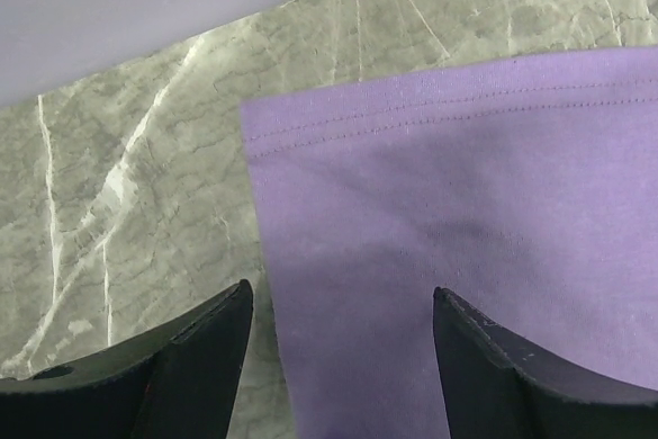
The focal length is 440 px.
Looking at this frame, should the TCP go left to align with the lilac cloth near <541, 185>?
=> No
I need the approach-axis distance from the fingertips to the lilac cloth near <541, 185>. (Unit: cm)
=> It's 3.5 cm.
